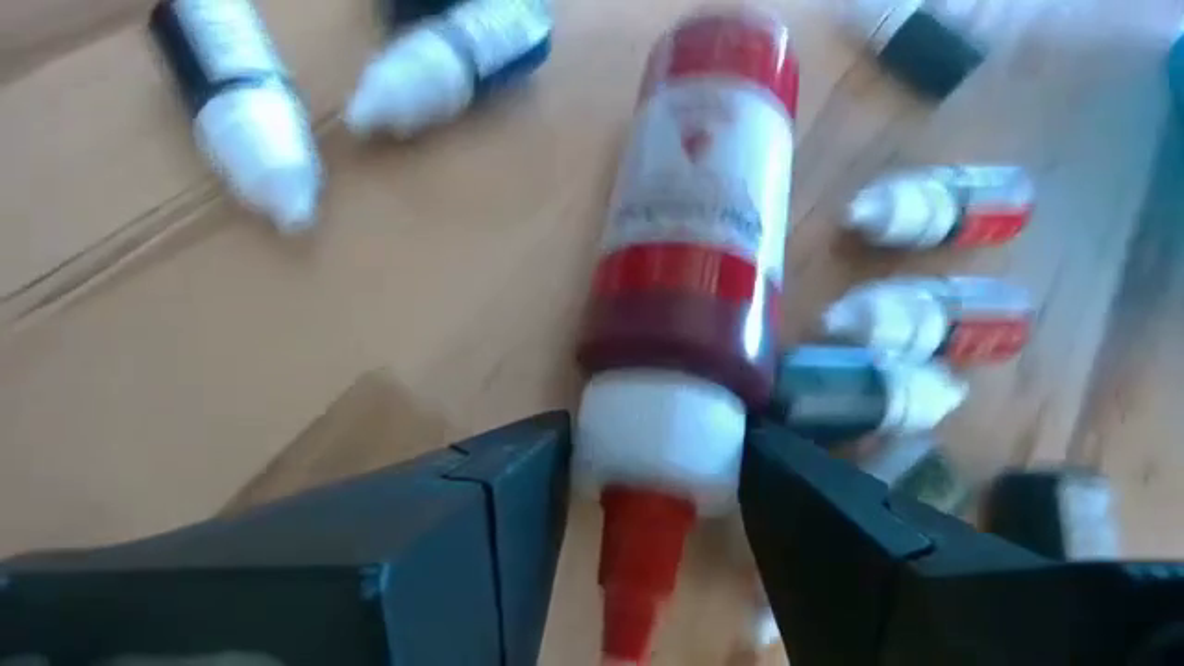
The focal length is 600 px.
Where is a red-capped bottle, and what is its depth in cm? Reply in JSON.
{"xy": [679, 324], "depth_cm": 9.2}
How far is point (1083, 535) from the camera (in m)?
0.11
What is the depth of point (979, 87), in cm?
19.6
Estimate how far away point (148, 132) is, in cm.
11.8
